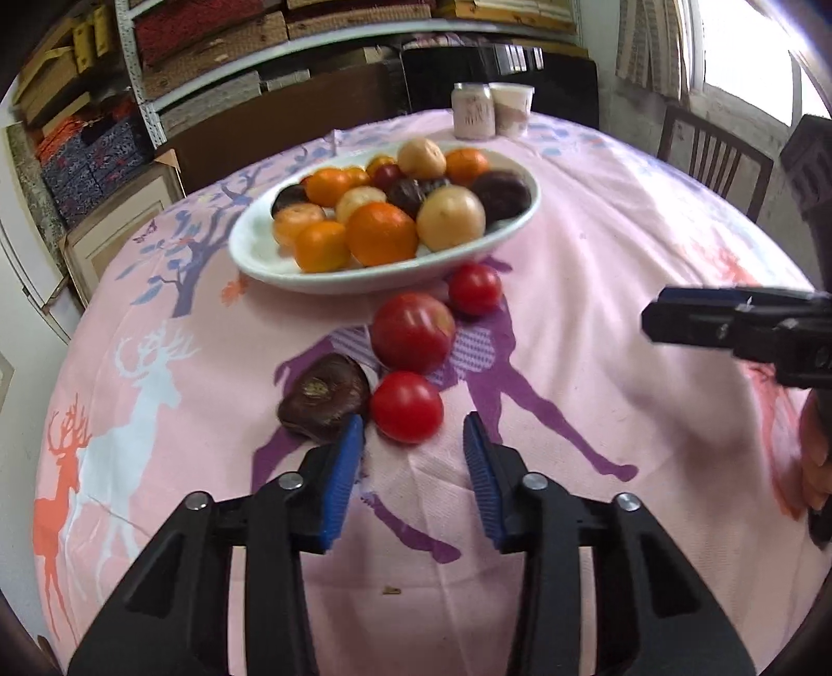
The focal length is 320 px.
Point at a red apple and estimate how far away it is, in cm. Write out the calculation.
Pixel: (414, 332)
Edge pixels: (370, 325), (454, 339)
Size in the image = √((454 − 370)² + (339 − 325)²) = 85 px
Physical size ≈ 3.9 cm
Depth = focal length × physical size / size in the image = 320 × 3.9 / 85 = 14.7 cm
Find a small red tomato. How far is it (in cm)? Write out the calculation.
Pixel: (407, 407)
Edge pixels: (374, 391), (441, 425)
Size in the image = √((441 − 374)² + (425 − 391)²) = 75 px
Physical size ≈ 3.1 cm
Depth = focal length × physical size / size in the image = 320 × 3.1 / 75 = 13.2 cm
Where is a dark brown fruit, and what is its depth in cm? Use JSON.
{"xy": [324, 397], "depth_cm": 13.6}
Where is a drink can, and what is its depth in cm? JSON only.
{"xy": [472, 111], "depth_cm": 37.0}
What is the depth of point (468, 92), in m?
0.352
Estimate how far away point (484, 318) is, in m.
0.179
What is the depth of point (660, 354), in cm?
14.4
